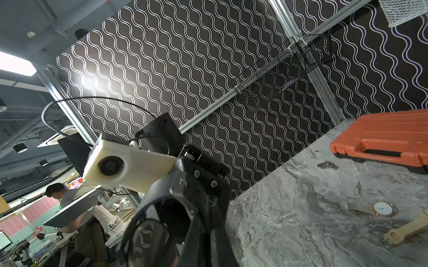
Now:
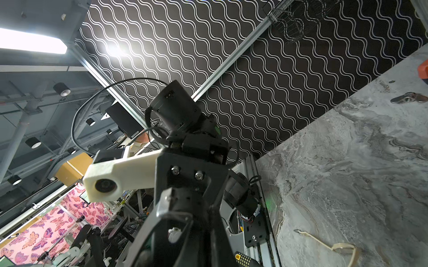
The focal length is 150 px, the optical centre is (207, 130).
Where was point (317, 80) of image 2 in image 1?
[269, 141]
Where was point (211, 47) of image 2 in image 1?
[188, 101]
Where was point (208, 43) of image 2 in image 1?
[185, 97]
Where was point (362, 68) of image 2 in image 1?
[298, 137]
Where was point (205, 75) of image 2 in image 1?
[179, 123]
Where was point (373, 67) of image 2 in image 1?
[305, 138]
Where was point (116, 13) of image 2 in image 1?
[103, 55]
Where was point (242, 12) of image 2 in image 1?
[215, 81]
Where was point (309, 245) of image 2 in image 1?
out of view
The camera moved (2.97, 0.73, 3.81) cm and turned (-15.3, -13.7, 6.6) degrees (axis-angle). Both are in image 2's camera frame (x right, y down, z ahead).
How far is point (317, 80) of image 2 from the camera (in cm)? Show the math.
In image 1: (269, 141)
Lens distortion: small
Without the rotation = (269, 141) rotated by (15.3, 13.7, -6.6) degrees = (318, 88)
Shift in y = 88 - 80 = 8 px, too small to triangulate
Depth ≈ 61.0 cm
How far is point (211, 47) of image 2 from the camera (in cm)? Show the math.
In image 1: (188, 101)
Lens distortion: small, but non-square pixels can throw off triangulation
Depth ≈ 61.0 cm
